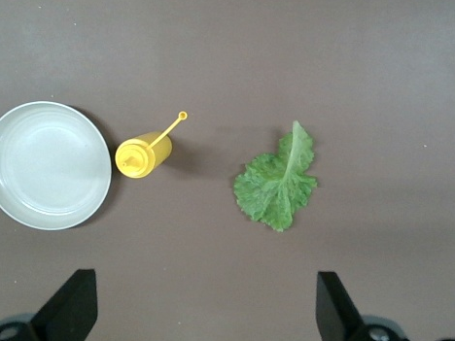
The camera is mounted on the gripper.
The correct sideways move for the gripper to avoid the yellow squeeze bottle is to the right.
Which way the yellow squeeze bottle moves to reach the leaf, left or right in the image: right.
